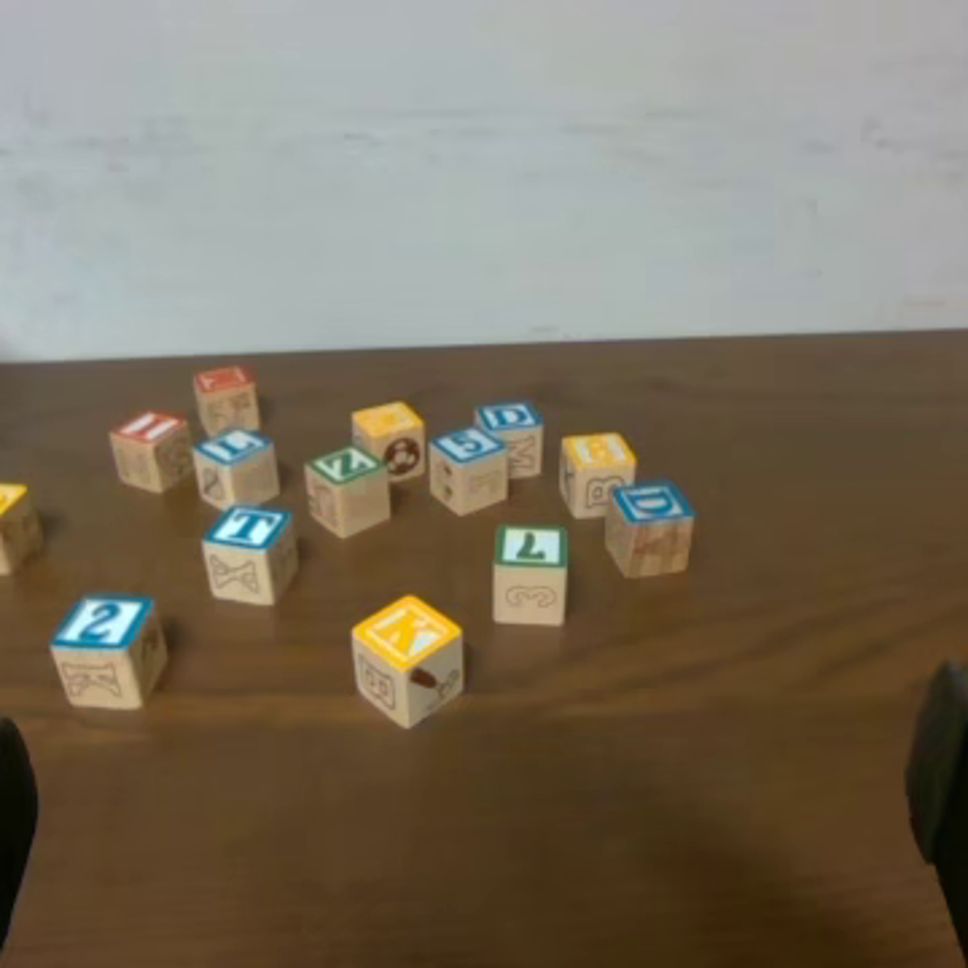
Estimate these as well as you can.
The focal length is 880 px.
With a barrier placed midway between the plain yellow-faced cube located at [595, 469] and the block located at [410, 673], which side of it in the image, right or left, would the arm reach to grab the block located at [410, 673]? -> left
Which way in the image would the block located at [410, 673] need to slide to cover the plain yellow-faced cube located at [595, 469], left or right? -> right
